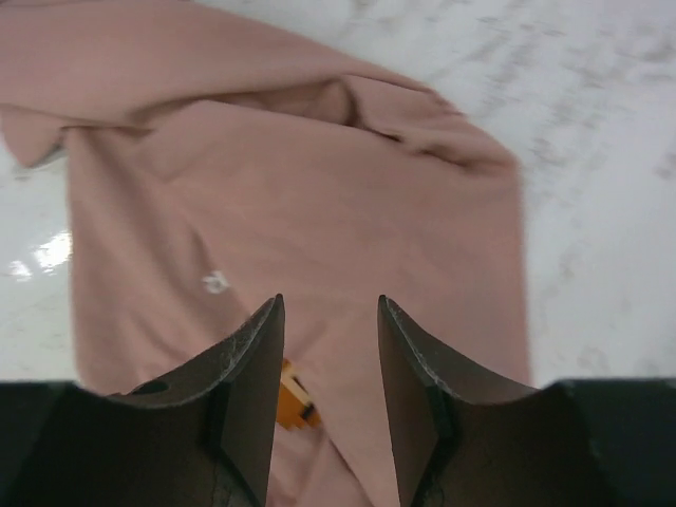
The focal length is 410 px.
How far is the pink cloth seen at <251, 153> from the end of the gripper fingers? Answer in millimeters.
155 millimeters
